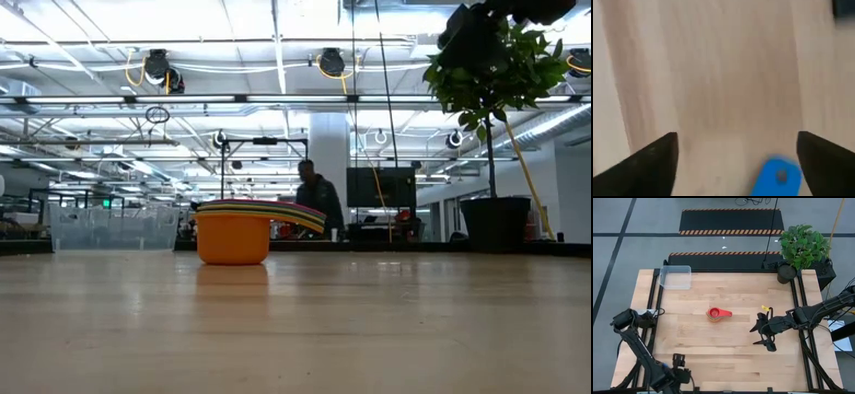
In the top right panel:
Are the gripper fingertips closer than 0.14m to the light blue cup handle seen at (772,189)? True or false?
true
